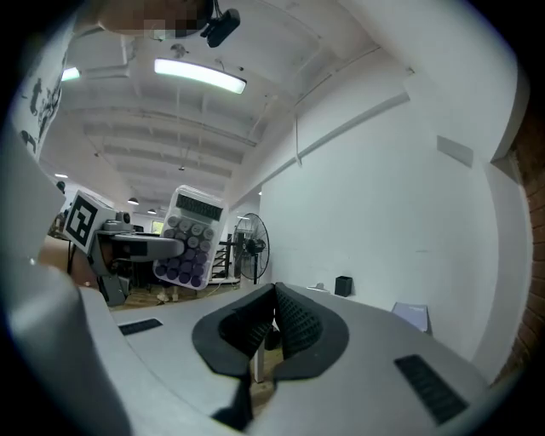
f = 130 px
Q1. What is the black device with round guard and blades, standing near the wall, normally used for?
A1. Moving air to cool people

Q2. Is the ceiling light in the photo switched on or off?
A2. On

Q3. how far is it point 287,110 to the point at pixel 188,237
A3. Roughly 259 cm in a straight line.

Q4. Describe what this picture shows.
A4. A wide-angle view past a dark gripper shows a white room with a beamed ceiling, a standing fan, a black-and-white square marker and a clear-looking case of purple and grey round items.

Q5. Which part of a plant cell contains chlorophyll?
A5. The chloroplast

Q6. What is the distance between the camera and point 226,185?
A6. 578 cm.

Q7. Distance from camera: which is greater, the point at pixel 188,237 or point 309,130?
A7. Point 309,130 is the farther one.

